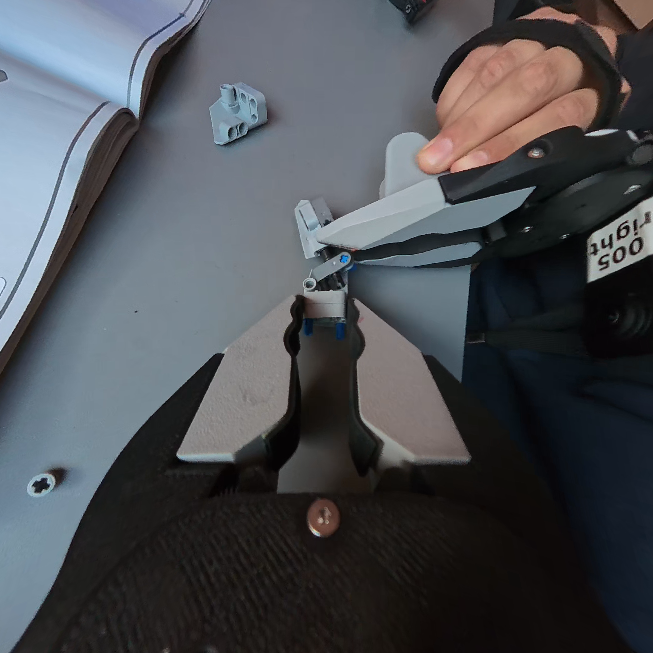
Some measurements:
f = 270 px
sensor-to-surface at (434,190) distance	12 centimetres.
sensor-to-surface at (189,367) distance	13 centimetres.
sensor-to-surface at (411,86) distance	25 centimetres.
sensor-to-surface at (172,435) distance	7 centimetres.
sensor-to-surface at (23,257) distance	11 centimetres.
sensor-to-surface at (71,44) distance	13 centimetres.
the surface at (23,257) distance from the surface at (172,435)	10 centimetres.
